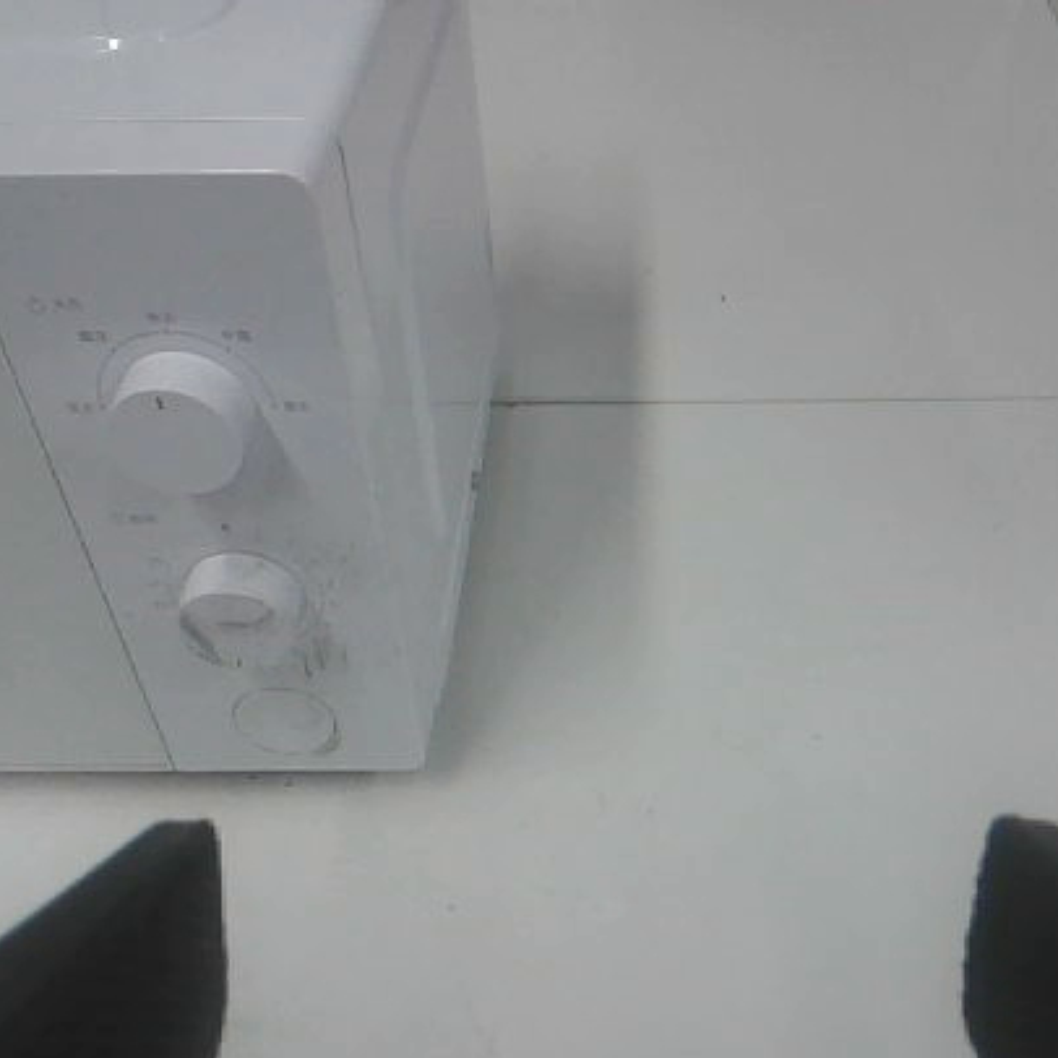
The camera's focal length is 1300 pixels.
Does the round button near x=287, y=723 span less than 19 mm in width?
nope
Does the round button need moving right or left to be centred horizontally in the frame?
right
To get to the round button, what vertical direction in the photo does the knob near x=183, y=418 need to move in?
down
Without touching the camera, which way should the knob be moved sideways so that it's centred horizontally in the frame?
right
